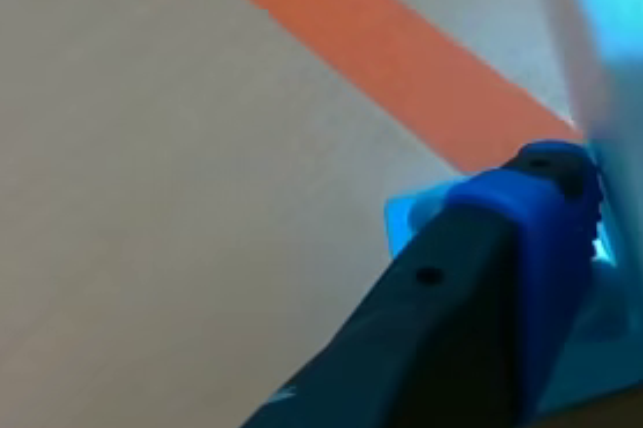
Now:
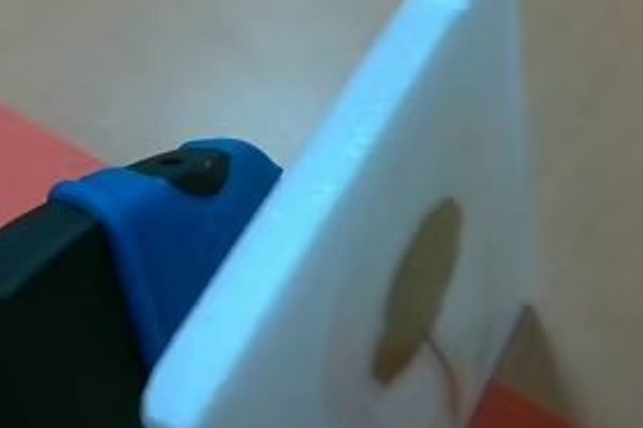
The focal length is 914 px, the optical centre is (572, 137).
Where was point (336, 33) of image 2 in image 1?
out of view
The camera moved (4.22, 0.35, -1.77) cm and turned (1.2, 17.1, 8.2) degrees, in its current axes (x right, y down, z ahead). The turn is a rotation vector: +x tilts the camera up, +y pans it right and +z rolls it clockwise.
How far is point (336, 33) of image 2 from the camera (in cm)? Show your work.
Match in image 1: out of view, so can't triangulate
Depth by eye ≈ 18.7 cm
